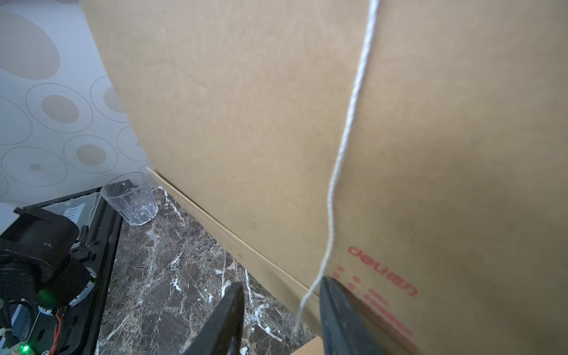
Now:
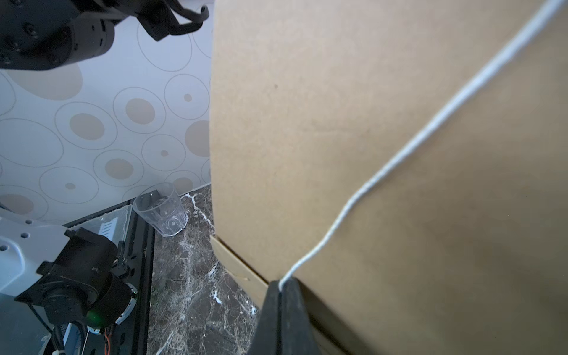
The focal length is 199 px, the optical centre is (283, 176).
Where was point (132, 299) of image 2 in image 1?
[90, 283]
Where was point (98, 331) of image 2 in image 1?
[49, 312]
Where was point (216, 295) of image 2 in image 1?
[176, 283]
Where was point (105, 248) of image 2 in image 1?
[62, 227]
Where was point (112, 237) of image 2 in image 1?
[76, 222]
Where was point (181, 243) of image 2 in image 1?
[148, 233]
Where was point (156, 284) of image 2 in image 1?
[117, 270]
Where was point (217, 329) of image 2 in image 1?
[173, 314]
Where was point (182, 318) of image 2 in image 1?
[139, 303]
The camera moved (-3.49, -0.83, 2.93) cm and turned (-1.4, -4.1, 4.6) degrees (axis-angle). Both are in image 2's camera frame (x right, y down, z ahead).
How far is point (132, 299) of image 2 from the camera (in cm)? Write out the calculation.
In image 1: (90, 283)
Lens distortion: small, but non-square pixels can throw off triangulation
Estimated depth: about 33.8 cm
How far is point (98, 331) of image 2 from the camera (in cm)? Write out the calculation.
In image 1: (49, 312)
Lens distortion: small, but non-square pixels can throw off triangulation
Estimated depth: about 30.2 cm
